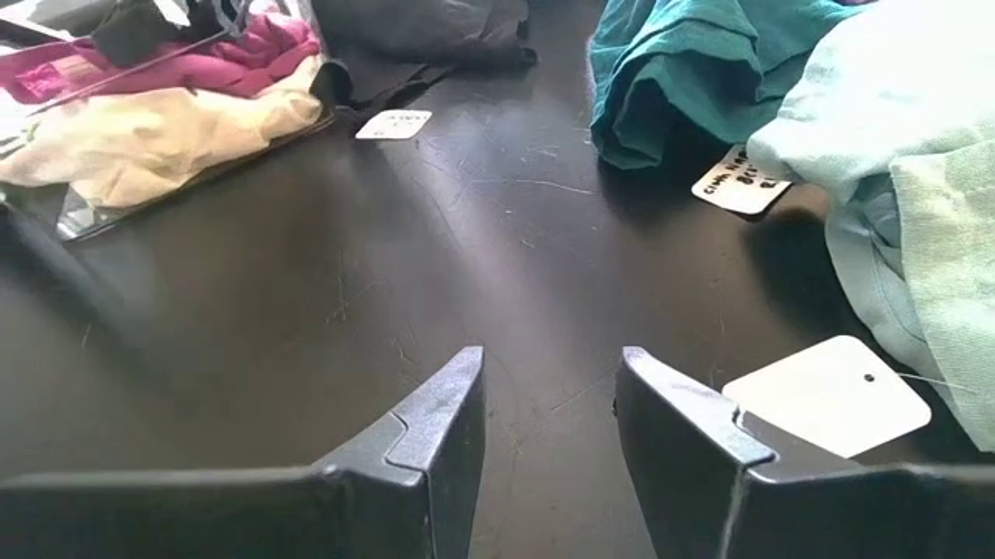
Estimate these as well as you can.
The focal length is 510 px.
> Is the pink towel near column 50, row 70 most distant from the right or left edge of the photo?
Right.
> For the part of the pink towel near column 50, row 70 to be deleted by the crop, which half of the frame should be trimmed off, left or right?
Left.
